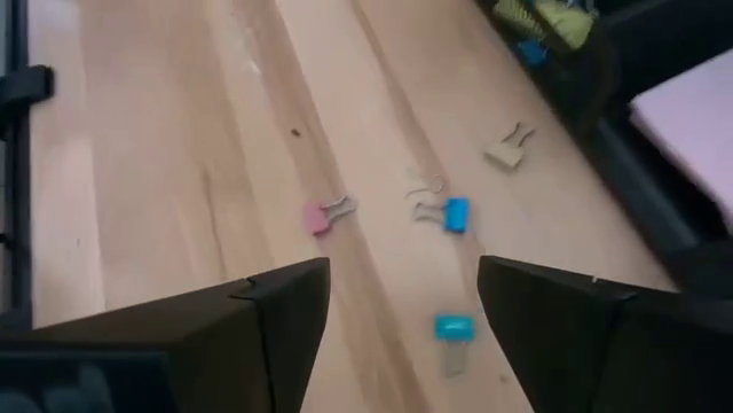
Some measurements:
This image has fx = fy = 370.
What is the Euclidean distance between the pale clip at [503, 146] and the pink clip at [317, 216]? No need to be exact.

approx. 95 mm

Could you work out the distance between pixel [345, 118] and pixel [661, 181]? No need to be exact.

approx. 144 mm

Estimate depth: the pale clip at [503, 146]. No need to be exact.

approx. 174 mm

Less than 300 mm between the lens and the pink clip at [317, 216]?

yes

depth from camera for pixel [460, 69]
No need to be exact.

approx. 191 mm

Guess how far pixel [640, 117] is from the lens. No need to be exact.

approx. 148 mm

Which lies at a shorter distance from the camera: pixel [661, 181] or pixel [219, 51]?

pixel [661, 181]

